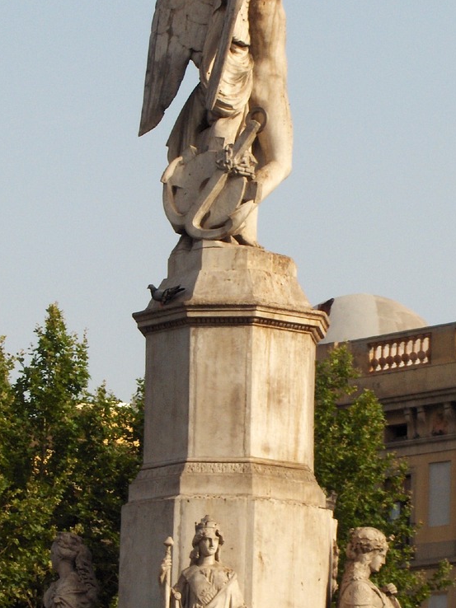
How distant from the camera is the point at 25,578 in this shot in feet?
130

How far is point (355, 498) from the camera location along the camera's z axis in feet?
146

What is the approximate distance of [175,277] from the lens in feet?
76.5

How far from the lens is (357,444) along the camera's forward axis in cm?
4637

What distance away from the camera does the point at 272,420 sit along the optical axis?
22.6m

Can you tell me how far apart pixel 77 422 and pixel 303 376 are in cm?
2179

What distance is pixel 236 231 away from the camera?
76.4ft

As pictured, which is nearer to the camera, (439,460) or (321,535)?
(321,535)

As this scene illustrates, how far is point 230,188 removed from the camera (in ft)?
77.0

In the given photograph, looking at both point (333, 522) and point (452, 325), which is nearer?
point (333, 522)

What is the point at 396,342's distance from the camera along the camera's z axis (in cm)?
6207

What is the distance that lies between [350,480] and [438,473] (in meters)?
15.6

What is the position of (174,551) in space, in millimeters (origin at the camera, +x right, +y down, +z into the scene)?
(-455, 2105, 22024)

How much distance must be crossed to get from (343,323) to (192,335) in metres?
43.3

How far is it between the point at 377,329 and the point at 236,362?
142ft

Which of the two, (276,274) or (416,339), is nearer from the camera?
(276,274)

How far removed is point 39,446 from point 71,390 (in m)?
1.89

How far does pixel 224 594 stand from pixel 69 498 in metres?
21.8

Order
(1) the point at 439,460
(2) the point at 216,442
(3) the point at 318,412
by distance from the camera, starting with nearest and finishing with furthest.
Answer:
(2) the point at 216,442 → (3) the point at 318,412 → (1) the point at 439,460

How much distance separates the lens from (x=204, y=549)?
70.1ft

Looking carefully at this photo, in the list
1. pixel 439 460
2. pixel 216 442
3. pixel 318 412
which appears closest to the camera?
pixel 216 442

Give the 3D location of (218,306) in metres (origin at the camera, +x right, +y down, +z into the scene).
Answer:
(-0.09, 0.02, 22.70)

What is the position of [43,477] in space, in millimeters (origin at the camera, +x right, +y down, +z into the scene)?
(-3100, 2914, 43583)
